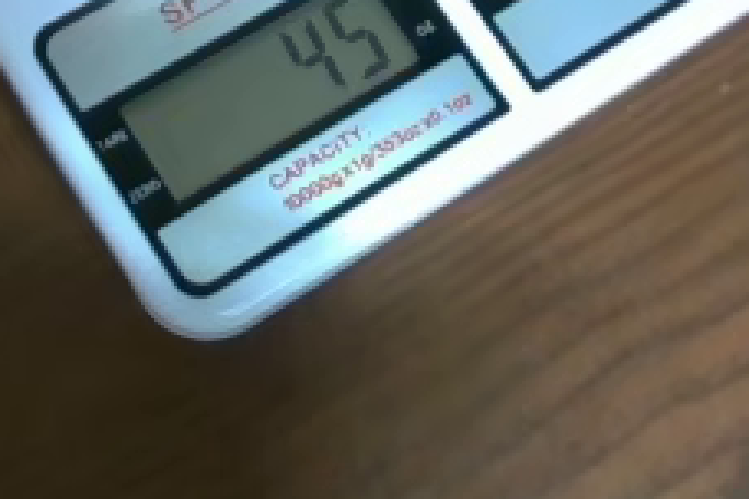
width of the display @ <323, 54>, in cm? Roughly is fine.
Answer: 2 cm.
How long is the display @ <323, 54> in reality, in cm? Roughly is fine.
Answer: 5 cm.
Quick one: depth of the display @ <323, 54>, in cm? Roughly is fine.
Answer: 19 cm.
